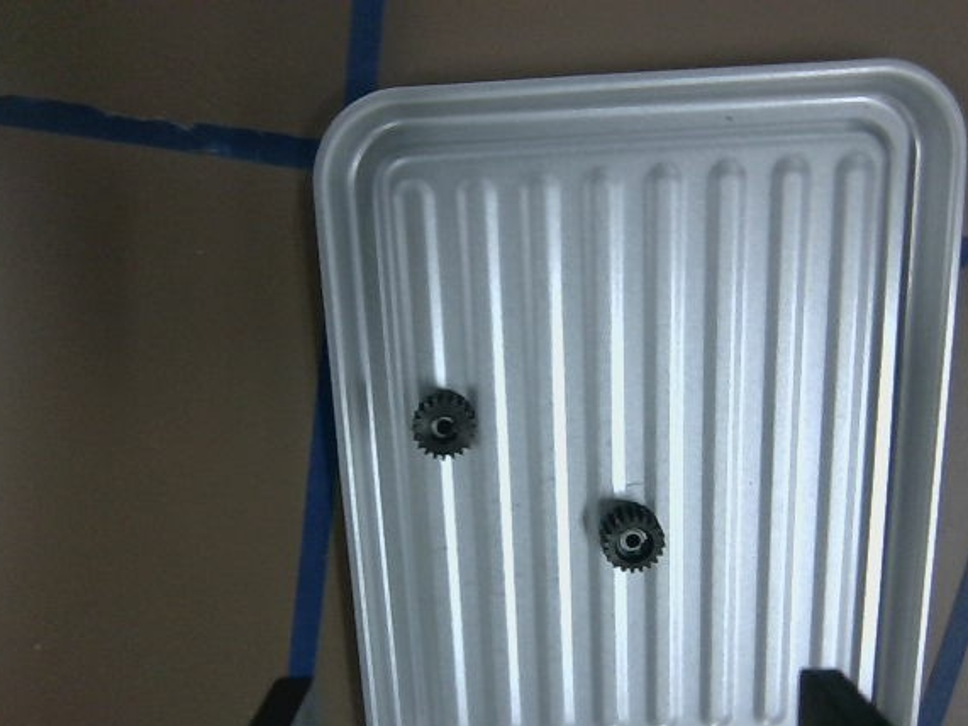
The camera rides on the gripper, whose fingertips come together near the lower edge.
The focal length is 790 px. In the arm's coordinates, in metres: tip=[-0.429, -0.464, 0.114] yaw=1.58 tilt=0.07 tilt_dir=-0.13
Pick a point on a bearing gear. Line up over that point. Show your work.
Bearing gear: pixel (628, 536)
Spot straight below the gripper: (532, 510)
Gap right in the picture ≈ 0.033 m
Gap up in the picture ≈ -0.008 m
Picture right, in the arm's axes = (cos(yaw), sin(yaw)) = (cos(1.58), sin(1.58)) = (-0.009, 1.000)
Picture up, in the arm's axes = (-sin(yaw), cos(yaw)) = (-1.000, -0.009)
Move = gap right · picture right + gap up · picture up = 0.033 · (-0.009, 1.000) + (-0.008) · (-1.000, -0.009) = (0.008, 0.033) m
New position = tip + move = (-0.429, -0.464) + (0.008, 0.033) = (-0.421, -0.431) m
Distance to move = √(0.008² + 0.033²) = 0.034 m
Lined up before moving (within 0.02 m)? 0.034 ≥ 0.02, so no
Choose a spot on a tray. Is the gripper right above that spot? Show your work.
Tray: pixel (353, 204)
Spot straight below the gripper: (532, 510)
Gap right in the picture ≈ -0.056 m
Gap up in the picture ≈ 0.106 m
Picture right, in the arm's axes = (cos(yaw), sin(yaw)) = (cos(1.58), sin(1.58)) = (-0.009, 1.000)
Picture up, in the arm's axes = (-sin(yaw), cos(yaw)) = (-1.000, -0.009)
Move = gap right · picture right + gap up · picture up = -0.056 · (-0.009, 1.000) + 0.106 · (-1.000, -0.009) = (-0.105, -0.057) m
New position = tip + move = (-0.429, -0.464) + (-0.105, -0.057) = (-0.534, -0.521) m
Distance to move = √((-0.105)² + (-0.057)²) = 0.119 m
Lined up (within 0.02 m)? 0.119 ≥ 0.02, so no
